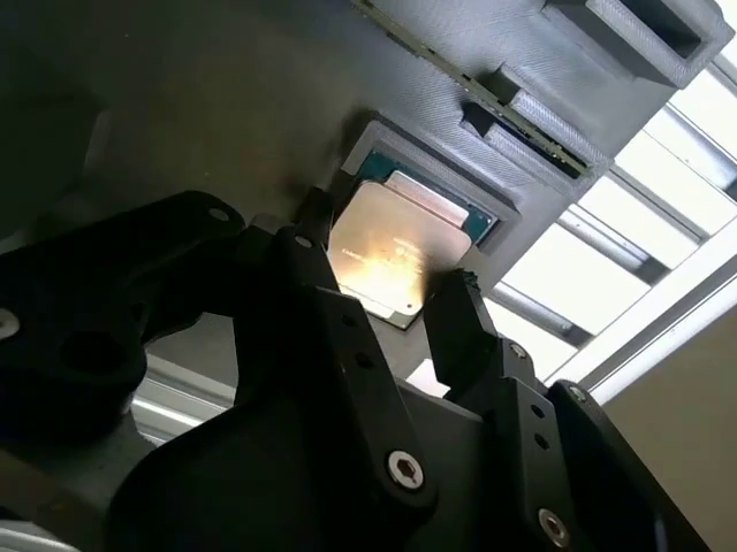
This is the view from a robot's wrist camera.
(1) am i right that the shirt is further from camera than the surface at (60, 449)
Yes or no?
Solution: I'd need a view that shows the shirt, and this one doesn't.
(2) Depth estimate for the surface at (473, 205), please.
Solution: 14.3 cm
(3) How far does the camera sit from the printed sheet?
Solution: I'd need a view that shows the printed sheet, and this one doesn't.
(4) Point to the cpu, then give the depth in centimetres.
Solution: (397, 247), 14.6 cm
